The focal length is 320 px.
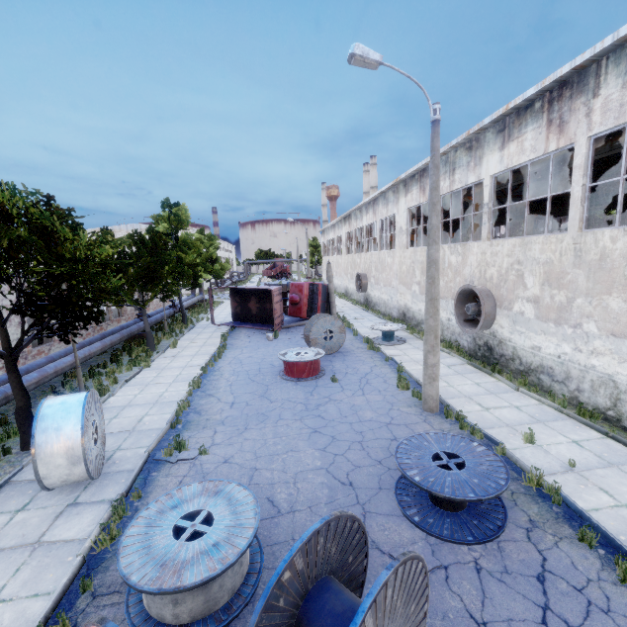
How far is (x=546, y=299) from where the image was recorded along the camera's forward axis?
10.7 metres

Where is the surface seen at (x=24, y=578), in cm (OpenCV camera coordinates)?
(-474, 434, 517)

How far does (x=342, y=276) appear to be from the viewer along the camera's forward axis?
41672 mm

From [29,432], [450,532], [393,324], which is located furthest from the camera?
[393,324]

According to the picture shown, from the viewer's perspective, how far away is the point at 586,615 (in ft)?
14.1

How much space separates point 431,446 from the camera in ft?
22.3

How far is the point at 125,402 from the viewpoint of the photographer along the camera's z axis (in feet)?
38.8

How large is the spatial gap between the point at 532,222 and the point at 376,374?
27.0 meters

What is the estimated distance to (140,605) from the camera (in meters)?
4.62

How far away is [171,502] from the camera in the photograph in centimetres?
549

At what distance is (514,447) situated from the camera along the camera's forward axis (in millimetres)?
8064

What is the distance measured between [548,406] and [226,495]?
1002 cm

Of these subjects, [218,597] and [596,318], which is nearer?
[218,597]

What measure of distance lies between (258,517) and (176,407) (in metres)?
6.91

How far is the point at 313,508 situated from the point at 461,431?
490cm

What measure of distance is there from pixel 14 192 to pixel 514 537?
12.3 m

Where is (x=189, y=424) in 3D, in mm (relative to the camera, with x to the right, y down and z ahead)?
(-3905, 3500, 9930)

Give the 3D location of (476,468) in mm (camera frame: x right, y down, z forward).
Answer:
(3096, 2950, 6037)

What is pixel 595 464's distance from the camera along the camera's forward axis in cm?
731

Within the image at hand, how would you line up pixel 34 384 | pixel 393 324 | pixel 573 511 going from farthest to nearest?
pixel 393 324, pixel 34 384, pixel 573 511

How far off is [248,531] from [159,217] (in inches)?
959

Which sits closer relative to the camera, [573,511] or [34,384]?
[573,511]

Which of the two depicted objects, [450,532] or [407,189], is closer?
[450,532]
